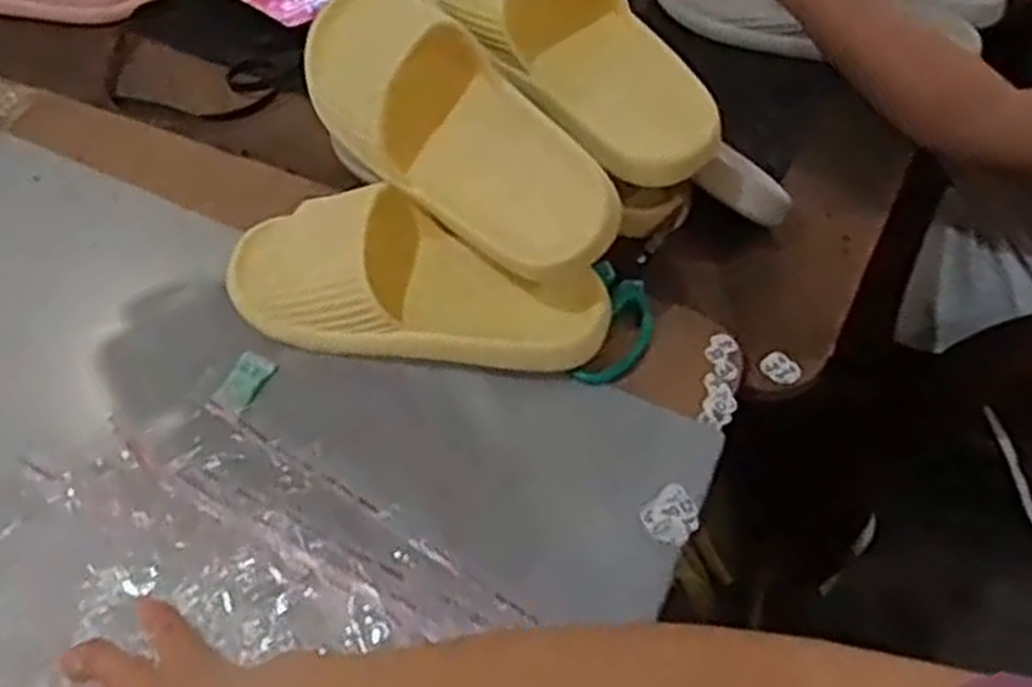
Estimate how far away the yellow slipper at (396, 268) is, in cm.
58.1
